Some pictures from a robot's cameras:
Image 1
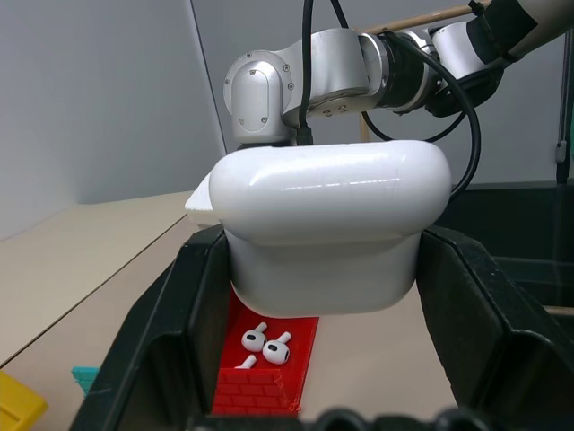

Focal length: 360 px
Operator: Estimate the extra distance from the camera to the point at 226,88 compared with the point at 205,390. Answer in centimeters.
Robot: 20.5 centimeters.
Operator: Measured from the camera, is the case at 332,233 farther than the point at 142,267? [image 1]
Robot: No.
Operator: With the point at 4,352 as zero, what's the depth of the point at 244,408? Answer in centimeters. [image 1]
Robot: -11.5 centimeters.
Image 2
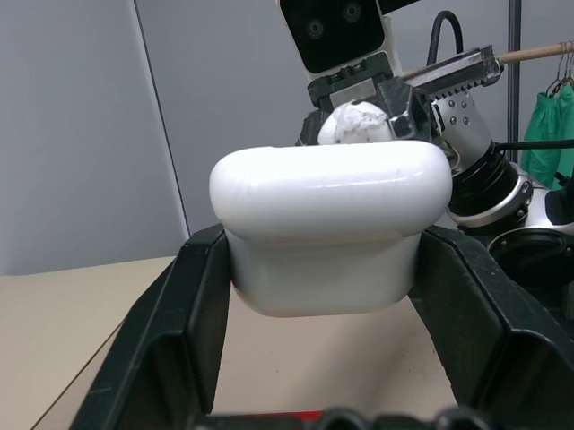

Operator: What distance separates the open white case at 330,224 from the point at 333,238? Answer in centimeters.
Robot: 0.4 centimeters.
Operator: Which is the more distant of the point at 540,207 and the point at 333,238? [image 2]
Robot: The point at 540,207.
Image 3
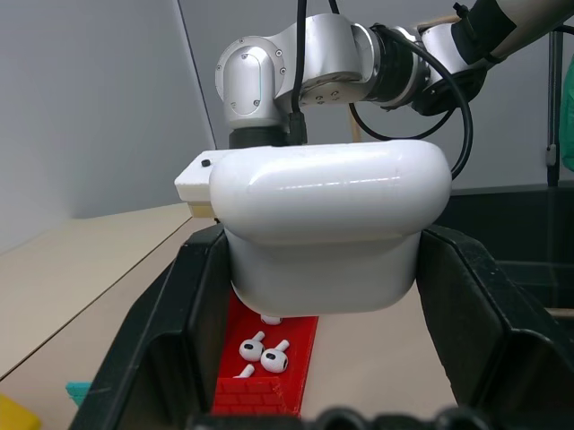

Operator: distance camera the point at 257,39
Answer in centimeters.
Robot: 26.3 centimeters.
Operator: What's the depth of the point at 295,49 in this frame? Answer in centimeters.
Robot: 24.8 centimeters.
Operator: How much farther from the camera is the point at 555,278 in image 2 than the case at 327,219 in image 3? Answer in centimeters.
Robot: 19.8 centimeters.
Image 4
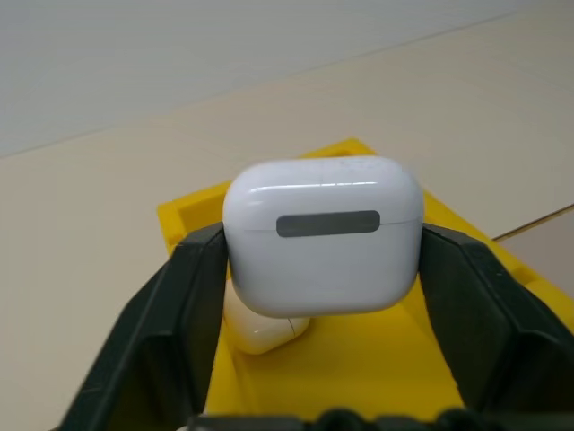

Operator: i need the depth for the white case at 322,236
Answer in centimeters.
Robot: 8.8 centimeters.
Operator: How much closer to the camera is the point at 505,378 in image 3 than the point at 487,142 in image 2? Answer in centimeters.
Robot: 19.7 centimeters.
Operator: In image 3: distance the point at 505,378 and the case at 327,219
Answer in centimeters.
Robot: 4.3 centimeters.
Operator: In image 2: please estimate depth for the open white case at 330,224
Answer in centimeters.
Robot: 7.2 centimeters.
